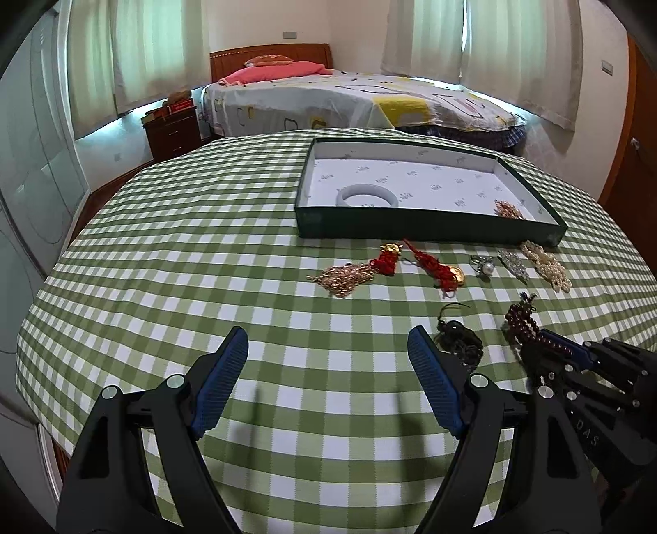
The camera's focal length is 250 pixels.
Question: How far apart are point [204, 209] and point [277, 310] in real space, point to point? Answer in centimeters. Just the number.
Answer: 18.9

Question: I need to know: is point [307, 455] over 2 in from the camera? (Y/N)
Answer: Y

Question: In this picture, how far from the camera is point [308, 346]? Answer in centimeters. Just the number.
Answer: 16.3

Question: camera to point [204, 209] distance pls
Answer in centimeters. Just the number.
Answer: 28.8

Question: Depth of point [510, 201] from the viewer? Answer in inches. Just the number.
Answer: 11.9

